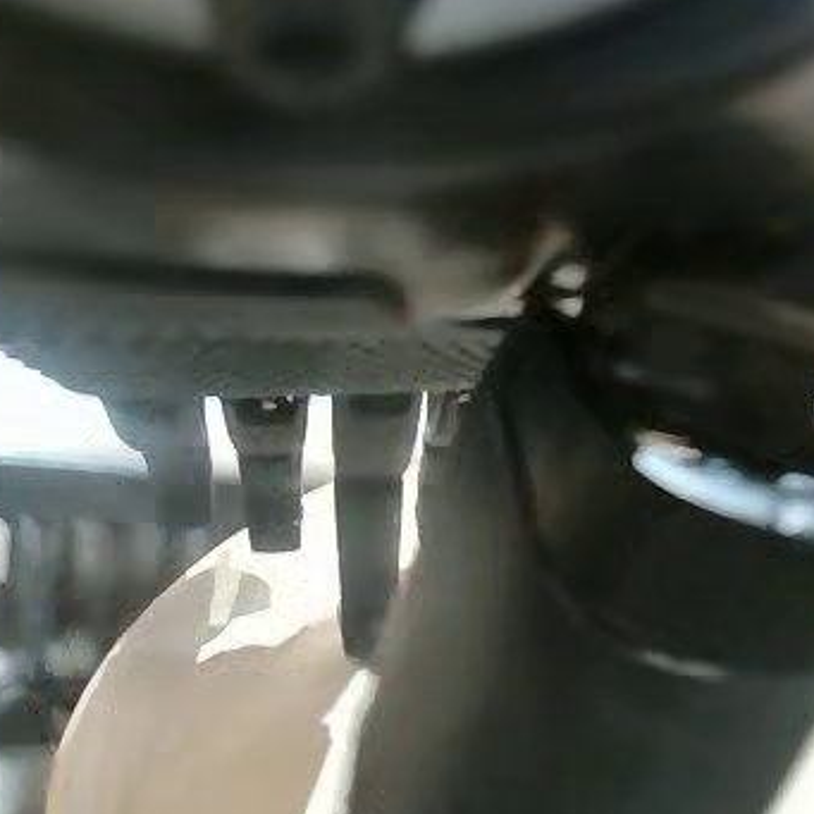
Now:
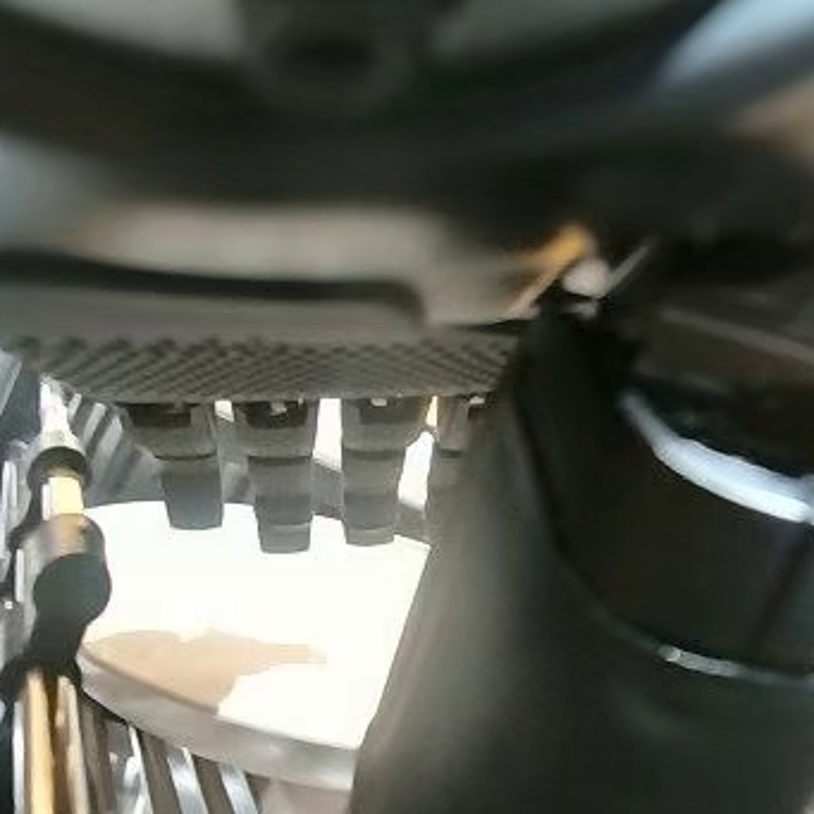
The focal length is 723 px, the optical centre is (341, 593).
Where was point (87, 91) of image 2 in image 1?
on the gripper
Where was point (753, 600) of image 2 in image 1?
on the gripper
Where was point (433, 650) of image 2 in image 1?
moved
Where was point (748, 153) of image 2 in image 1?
on the gripper
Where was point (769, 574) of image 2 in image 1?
on the gripper
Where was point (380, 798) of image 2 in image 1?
on the gripper
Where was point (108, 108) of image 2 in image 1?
on the gripper
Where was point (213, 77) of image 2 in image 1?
on the gripper
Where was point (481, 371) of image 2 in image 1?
on the gripper
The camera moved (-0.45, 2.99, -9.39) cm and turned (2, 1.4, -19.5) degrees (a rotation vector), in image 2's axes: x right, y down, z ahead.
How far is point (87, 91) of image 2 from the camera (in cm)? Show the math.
Same point in image 1: it moves with the camera, so can't triangulate
Estimated depth ~ 4.5 cm
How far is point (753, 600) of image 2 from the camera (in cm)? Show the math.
Same point in image 1: it moves with the camera, so can't triangulate
Estimated depth ~ 5.0 cm
